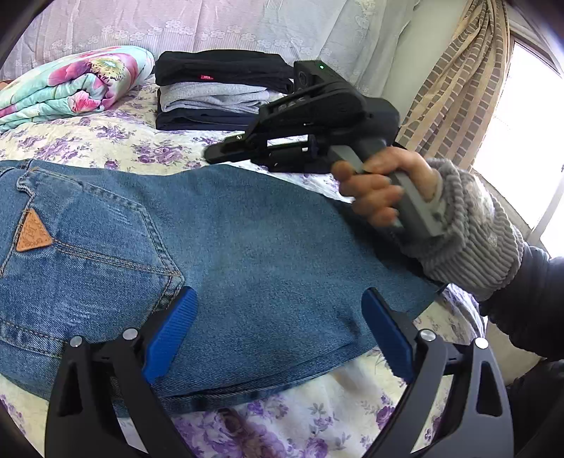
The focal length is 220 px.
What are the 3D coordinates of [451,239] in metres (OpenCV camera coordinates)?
(0.158, 0.007, 0.152)

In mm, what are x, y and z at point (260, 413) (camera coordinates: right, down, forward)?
(-10, 93, 82)

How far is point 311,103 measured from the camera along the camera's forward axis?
0.420ft

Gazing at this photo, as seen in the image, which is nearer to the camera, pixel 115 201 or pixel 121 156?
pixel 115 201

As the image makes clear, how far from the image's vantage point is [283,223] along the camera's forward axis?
0.172 meters

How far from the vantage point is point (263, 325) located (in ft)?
0.346

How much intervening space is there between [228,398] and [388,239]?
0.199 m

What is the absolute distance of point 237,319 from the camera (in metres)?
0.104

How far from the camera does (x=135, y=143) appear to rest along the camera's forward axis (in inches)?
8.72

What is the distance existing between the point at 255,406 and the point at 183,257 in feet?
0.313

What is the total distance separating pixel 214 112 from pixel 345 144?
273mm

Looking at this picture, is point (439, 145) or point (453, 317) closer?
point (453, 317)

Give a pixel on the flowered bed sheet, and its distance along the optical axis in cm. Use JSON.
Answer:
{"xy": [116, 144], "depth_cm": 19.9}

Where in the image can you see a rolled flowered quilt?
(71, 88)

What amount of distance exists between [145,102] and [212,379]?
53.7cm

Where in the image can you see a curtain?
(455, 81)

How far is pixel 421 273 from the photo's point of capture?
0.187 metres

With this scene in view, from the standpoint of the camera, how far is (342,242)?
0.587 ft

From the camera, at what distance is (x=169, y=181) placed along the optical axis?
157 mm

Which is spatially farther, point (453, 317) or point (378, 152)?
point (453, 317)
